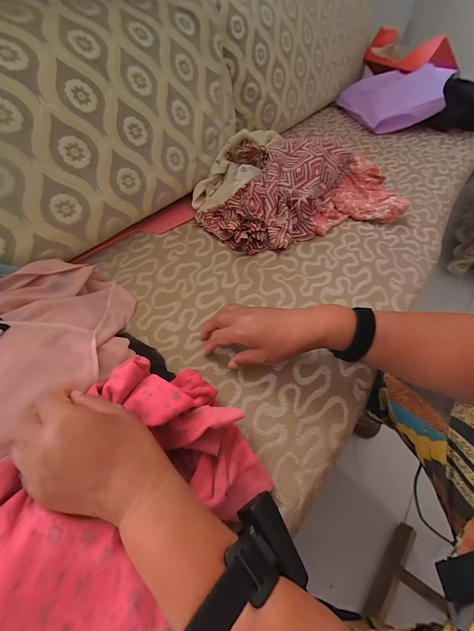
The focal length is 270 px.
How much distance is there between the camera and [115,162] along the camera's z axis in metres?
0.467

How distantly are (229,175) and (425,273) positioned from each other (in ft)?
1.528

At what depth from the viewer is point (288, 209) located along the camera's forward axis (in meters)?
0.537

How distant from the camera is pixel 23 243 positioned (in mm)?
408

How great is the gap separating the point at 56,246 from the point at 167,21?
46.3 cm

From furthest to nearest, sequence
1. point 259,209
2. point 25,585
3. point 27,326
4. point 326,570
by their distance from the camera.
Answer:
point 326,570, point 259,209, point 27,326, point 25,585

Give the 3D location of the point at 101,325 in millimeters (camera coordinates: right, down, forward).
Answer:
(-191, 14, 382)

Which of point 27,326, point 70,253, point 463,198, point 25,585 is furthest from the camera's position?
point 463,198

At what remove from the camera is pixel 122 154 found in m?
0.471

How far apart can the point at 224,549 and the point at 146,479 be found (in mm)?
75

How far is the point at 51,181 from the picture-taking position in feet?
1.345

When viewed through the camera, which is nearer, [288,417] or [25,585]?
[25,585]

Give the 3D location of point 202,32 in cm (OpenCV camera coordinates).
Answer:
(-6.8, -56.3, 53.7)

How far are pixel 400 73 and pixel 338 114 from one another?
0.557 ft

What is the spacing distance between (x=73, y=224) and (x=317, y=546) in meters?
0.850

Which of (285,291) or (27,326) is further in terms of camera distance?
(285,291)

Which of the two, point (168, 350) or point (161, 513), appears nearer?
point (161, 513)

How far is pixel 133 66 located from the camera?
18.03 inches

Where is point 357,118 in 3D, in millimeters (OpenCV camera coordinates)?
(358, -589, 807)

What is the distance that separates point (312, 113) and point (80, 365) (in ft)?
3.192

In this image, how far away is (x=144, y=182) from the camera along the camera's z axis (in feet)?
1.674

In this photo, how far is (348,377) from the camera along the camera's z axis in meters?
0.394

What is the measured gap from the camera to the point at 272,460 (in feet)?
1.062
